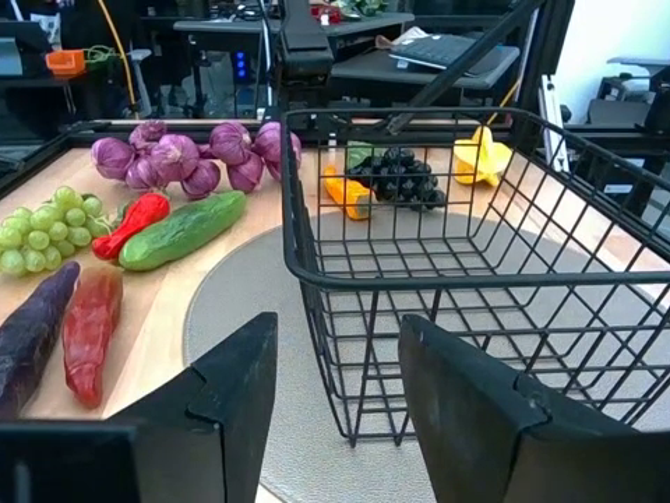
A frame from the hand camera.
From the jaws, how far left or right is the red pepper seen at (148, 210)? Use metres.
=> 0.171 m to the left, more or less.
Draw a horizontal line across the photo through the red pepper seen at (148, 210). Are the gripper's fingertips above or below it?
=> The gripper's fingertips appear below the red pepper seen at (148, 210) in the photo.
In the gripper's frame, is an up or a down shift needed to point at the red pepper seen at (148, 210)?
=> It's down.
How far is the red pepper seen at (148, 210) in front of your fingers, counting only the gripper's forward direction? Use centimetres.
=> Around 36.4 cm to go.
